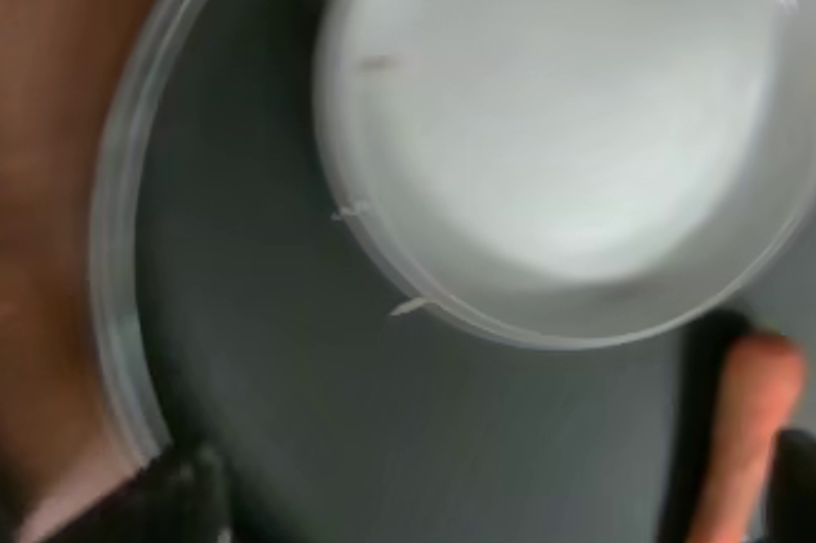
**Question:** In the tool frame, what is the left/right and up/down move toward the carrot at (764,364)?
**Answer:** 0.102 m to the right, 0.129 m down

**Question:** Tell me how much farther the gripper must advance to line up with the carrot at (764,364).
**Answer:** 0.184 m

